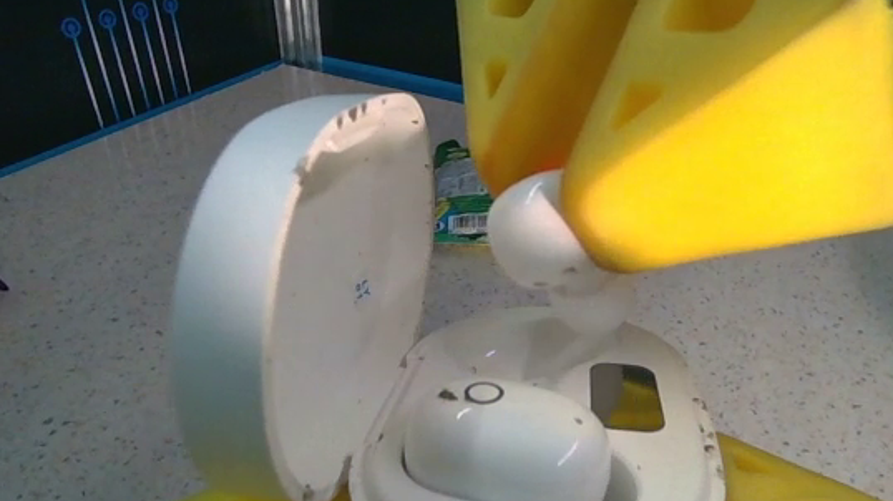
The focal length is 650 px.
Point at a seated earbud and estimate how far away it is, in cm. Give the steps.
Pixel: (507, 453)
Endpoints: (412, 409), (607, 484)
Apparent span = sqrt((607 - 412)**2 + (484 - 409)**2) = 209 px
Physical span ~ 2.0 cm
Depth = focal length * physical span / apparent span = 650 * 2.0 / 209 = 6.2 cm
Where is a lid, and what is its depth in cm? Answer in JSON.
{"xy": [299, 304], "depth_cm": 5.6}
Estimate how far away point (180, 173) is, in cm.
54.0
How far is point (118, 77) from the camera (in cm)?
62.6
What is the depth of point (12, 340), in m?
0.36
